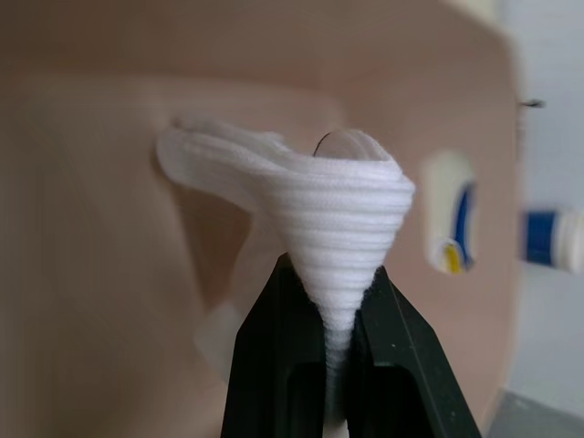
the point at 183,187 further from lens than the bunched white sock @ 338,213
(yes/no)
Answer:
yes
